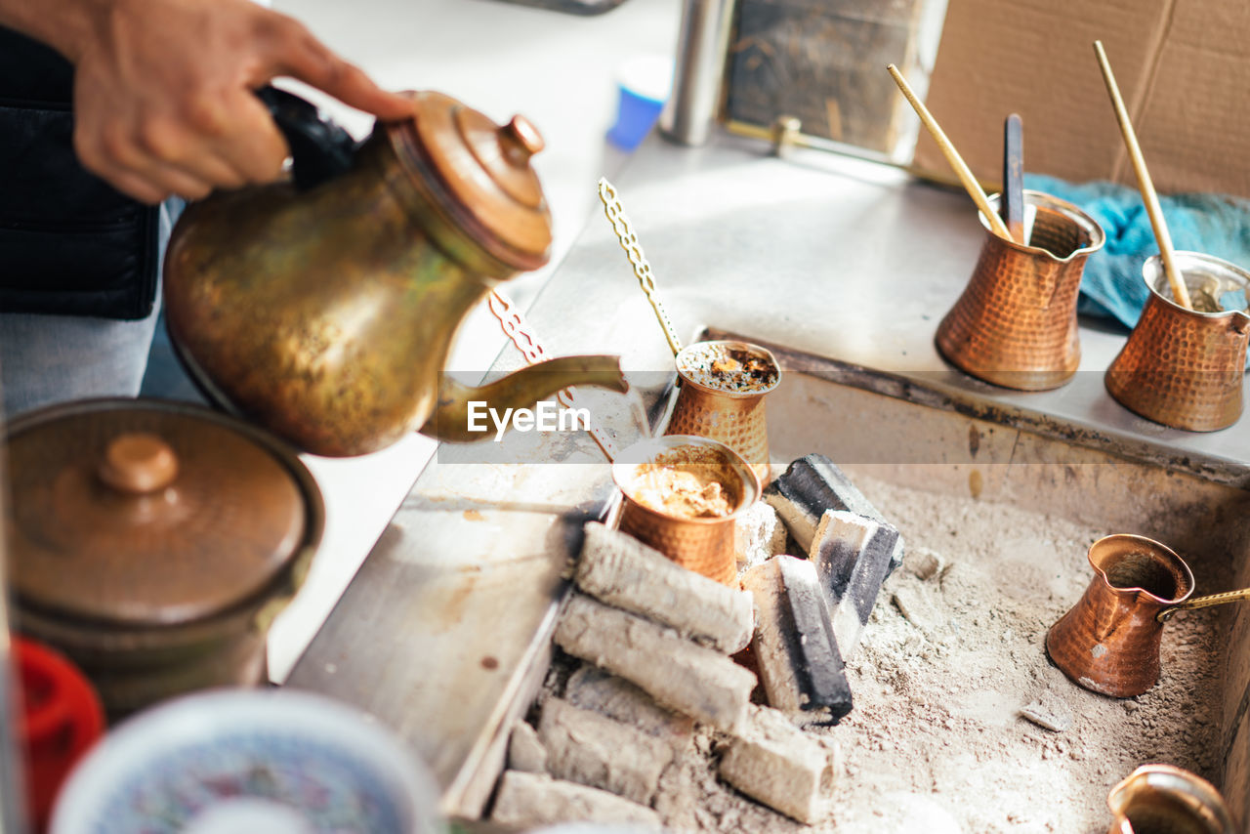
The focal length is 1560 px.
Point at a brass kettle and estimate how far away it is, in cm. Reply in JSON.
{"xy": [362, 279], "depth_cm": 70.0}
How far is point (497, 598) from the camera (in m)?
0.817
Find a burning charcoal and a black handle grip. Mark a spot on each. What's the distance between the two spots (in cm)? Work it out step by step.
Burning charcoal: pixel (657, 661), depth ≈ 79.6 cm
Black handle grip: pixel (309, 138), depth ≈ 69.9 cm
Offset across the image ≈ 29.6 cm
Depth offset = 79.6 - 69.9 = 9.7 cm
Straight-line distance = sqrt(offset across the image^2 + depth offset^2) = sqrt(29.6^2 + 9.7^2) = 31.1 cm
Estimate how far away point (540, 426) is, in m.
0.960
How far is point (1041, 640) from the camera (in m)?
0.984
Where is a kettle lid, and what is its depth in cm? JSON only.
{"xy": [479, 175], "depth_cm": 68.7}
